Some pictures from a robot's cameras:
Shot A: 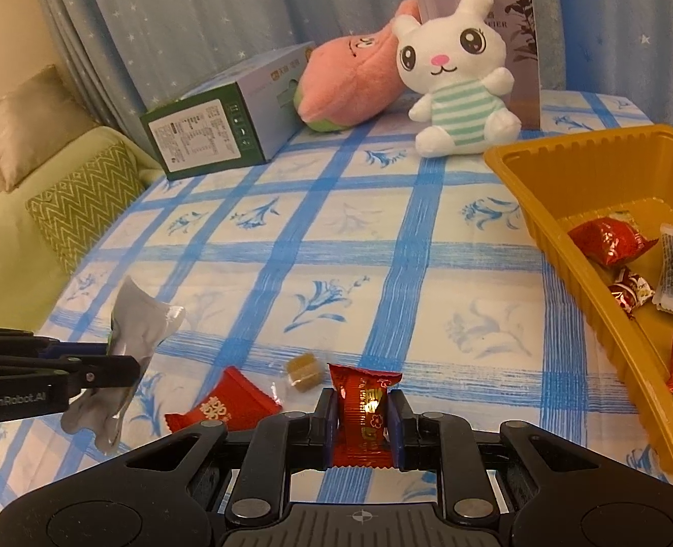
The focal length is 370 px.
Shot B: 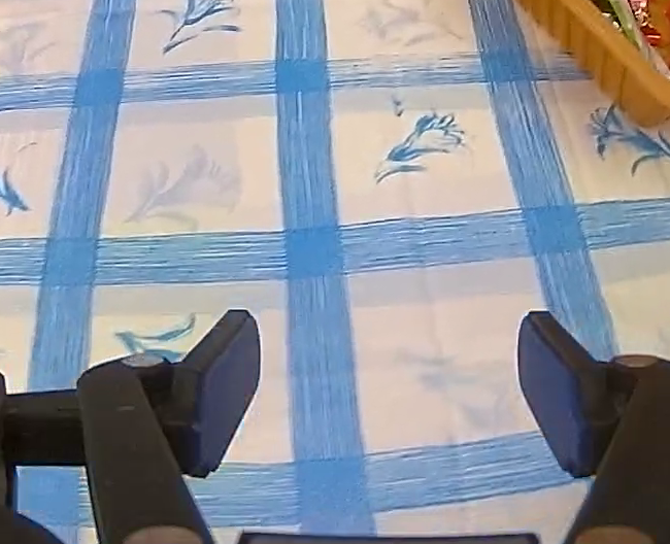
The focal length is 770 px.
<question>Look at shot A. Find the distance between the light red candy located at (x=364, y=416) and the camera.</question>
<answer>13.2 centimeters.</answer>
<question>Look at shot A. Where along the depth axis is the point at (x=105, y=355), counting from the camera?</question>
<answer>18.6 centimeters.</answer>
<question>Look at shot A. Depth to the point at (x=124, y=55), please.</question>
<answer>101.3 centimeters.</answer>
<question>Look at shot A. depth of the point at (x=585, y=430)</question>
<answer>16.4 centimeters.</answer>
